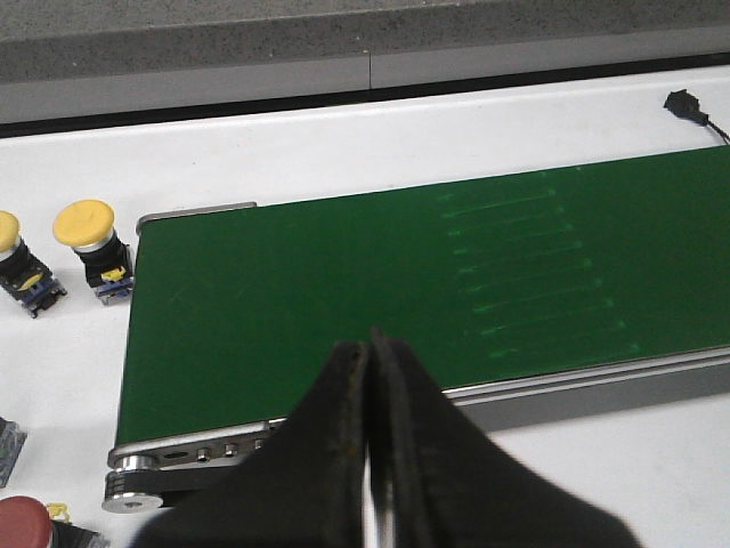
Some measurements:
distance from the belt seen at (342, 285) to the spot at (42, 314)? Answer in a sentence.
The belt seen at (342, 285) and the spot at (42, 314) sit about 0.233 m from each other.
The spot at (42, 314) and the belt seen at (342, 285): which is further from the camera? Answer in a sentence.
Depth comparison of the spot at (42, 314) and the belt seen at (342, 285): the farther is the spot at (42, 314).
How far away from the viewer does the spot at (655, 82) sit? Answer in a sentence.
The spot at (655, 82) sits 0.563 m from the camera.
